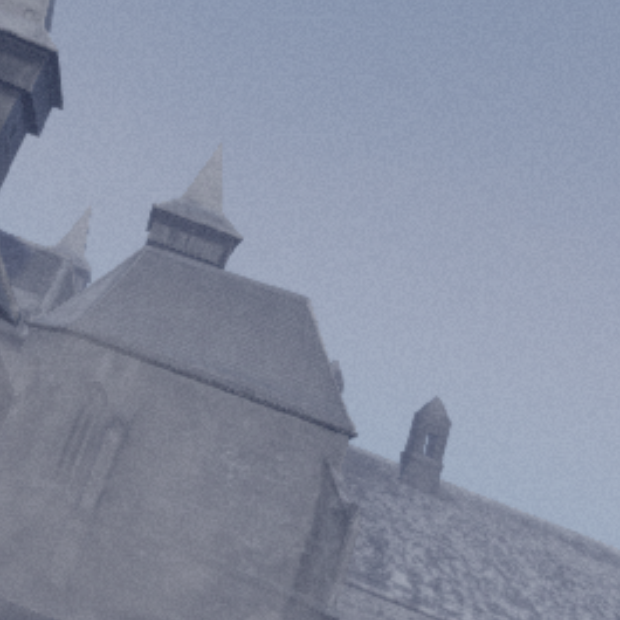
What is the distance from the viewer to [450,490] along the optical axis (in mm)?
44679

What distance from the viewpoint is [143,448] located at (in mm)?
24854

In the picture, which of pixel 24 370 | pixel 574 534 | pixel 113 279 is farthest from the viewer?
pixel 574 534

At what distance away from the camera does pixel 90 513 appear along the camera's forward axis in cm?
2310

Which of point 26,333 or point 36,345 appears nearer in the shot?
point 36,345

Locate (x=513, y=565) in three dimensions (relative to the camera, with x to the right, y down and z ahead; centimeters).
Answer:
(936, 1218, 4183)

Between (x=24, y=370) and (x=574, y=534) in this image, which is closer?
(x=24, y=370)

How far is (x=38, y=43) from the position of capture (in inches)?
860

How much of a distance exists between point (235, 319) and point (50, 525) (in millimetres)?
9495

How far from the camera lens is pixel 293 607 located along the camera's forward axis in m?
24.1

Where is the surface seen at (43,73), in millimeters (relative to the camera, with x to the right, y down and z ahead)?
(-8710, -7707, 22506)

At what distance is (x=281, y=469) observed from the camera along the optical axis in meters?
25.2

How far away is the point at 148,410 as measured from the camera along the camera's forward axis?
25.1 meters

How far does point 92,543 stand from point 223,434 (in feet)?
17.6

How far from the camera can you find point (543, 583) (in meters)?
41.7

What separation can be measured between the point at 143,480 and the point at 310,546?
552 centimetres

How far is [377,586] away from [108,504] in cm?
1633

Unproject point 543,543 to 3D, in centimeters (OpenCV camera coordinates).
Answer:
(1150, 1180, 4454)

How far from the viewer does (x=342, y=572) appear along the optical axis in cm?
2400

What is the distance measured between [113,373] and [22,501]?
5010 mm

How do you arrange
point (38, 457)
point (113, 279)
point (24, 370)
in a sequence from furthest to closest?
1. point (113, 279)
2. point (24, 370)
3. point (38, 457)

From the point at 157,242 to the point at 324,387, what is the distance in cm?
1195
